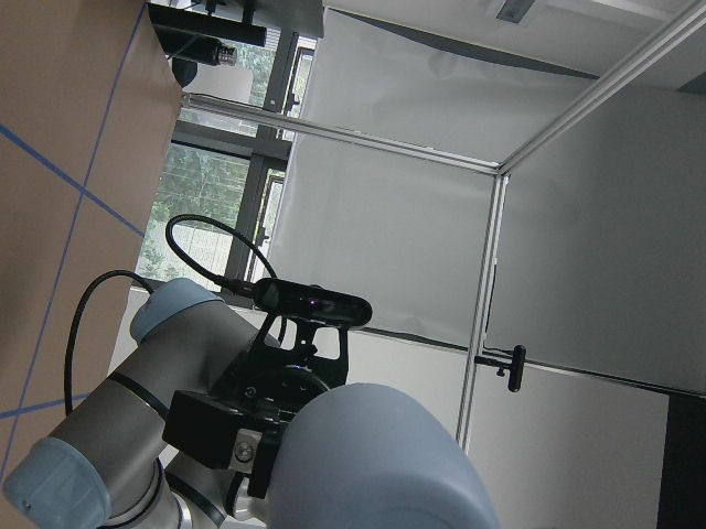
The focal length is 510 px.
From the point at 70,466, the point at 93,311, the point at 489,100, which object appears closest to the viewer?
the point at 70,466

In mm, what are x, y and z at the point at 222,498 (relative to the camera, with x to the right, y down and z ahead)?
(-135, 238, 527)

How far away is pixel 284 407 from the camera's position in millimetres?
338

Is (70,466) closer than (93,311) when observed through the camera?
Yes

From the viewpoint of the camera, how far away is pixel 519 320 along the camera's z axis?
110.64 inches

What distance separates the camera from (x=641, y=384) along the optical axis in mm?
2815

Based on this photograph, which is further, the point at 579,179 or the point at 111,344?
the point at 579,179

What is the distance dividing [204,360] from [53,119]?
560 mm

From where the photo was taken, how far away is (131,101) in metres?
1.068

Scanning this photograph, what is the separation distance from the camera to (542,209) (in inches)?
114.43

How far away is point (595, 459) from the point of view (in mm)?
2685

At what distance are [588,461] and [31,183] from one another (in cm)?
281.0

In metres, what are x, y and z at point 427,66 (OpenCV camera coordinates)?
(0.435, -1.185, 3.023)

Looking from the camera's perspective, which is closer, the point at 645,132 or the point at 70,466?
the point at 70,466

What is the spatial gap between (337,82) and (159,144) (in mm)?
1869

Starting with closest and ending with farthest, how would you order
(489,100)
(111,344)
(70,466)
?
(70,466) → (111,344) → (489,100)

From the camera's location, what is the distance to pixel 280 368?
1.201 feet

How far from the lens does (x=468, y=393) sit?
4.455ft

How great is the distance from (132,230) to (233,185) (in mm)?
1799

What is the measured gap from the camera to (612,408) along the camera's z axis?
2730 mm

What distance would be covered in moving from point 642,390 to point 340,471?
3082mm

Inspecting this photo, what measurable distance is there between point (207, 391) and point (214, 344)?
0.042 metres

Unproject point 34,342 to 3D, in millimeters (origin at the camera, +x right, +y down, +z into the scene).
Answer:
(-544, 127, 873)
